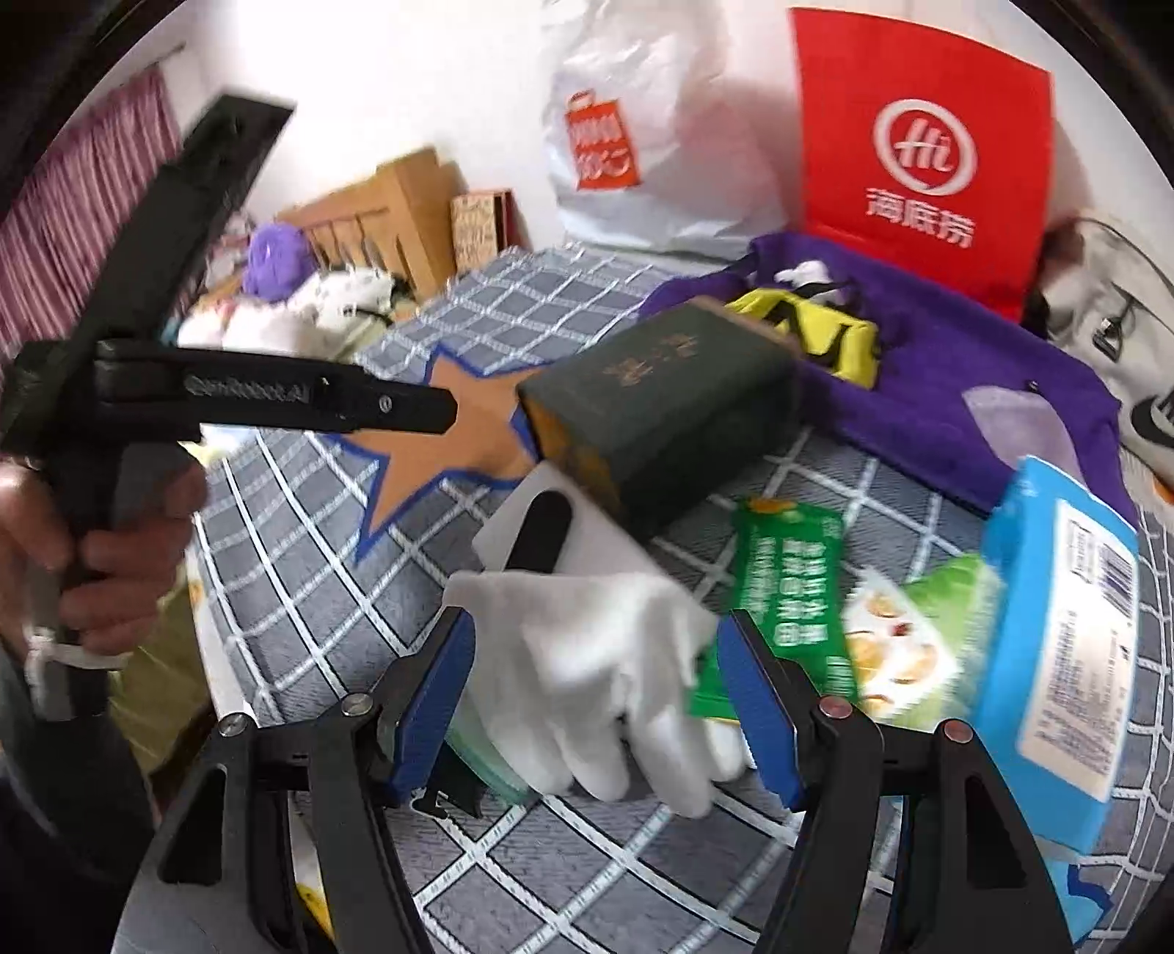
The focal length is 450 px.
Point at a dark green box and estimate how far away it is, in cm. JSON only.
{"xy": [654, 415], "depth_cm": 17.1}
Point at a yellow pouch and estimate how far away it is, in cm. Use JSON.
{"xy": [841, 343], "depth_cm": 23.6}
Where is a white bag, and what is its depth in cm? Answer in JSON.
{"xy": [654, 164], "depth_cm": 30.5}
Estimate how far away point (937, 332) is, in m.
0.27
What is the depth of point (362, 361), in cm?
35.2
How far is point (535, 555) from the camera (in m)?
0.17
